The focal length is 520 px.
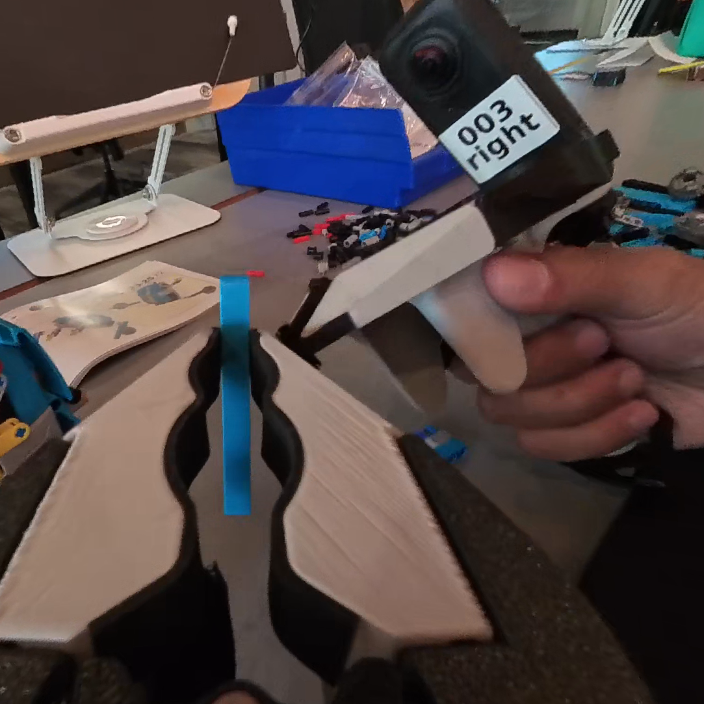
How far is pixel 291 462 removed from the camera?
3.89 inches

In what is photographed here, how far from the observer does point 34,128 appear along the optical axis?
16.08 inches

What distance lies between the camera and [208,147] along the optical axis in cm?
393.2

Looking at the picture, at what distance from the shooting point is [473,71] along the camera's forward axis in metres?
0.236

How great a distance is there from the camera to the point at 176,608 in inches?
2.54

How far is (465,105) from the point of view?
0.245 metres

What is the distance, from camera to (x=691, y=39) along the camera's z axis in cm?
126.1

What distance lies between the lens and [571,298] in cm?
18.5

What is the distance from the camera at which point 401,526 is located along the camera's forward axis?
0.261 feet

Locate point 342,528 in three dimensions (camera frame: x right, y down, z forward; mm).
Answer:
(-2, 26, 77)

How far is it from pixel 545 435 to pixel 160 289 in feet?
1.133

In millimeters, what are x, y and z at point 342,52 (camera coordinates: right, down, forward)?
(-25, -388, 723)

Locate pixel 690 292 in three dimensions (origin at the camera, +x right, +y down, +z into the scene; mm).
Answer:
(108, -18, 205)
